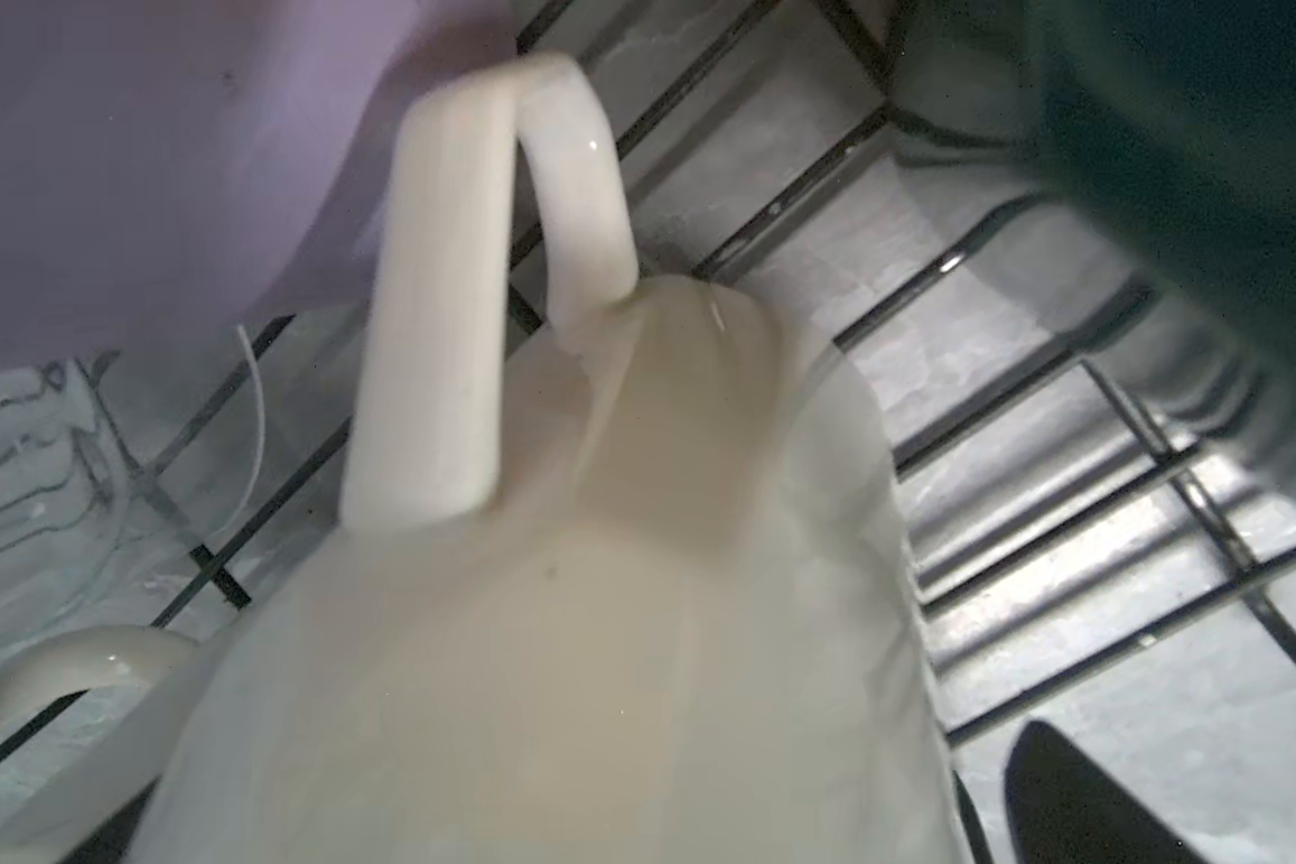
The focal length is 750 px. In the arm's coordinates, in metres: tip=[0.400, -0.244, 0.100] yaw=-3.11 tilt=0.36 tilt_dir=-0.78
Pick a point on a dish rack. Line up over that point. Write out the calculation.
Dish rack: at (1103, 547)
Going straight down, the gripper lands at: (724, 491)
Gap right in the image ≈ 0.082 m
Gap up in the image ≈ -0.006 m
Image right, in the arm's axes = (cos(yaw), sin(yaw)) = (cos(-3.11), sin(-3.11)) = (-1.000, -0.032)
Image up, in the arm's axes = (-sin(yaw), cos(yaw)) = (0.032, -1.000)
Move = gap right × image right + gap up × image up = 0.082 × (-1.000, -0.032) + (-0.006) × (0.032, -1.000) = (-0.082, 0.003) m
New position = tip + move = (0.400, -0.244) + (-0.082, 0.003) = (0.318, -0.241) m
Length of the move = √((-0.082)² + 0.003²) = 0.082 m
Lined up already (within 0.02 m)? 0.082 ≥ 0.02, so no
